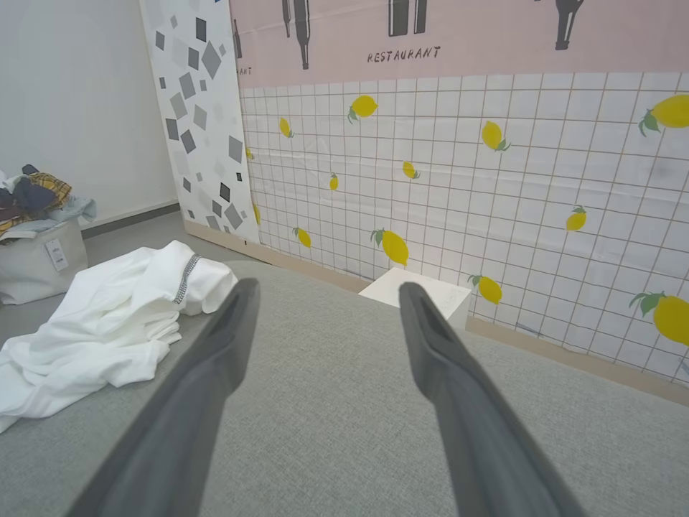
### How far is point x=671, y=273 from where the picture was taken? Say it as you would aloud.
six hundred fifty millimetres

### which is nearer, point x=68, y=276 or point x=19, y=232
point x=19, y=232

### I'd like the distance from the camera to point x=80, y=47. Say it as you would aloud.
one thousand four hundred eighteen millimetres

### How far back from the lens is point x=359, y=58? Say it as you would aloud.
eight hundred thirty-five millimetres

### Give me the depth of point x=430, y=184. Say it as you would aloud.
eight hundred fifty-four millimetres

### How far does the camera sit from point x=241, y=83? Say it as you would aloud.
one thousand eighty-one millimetres

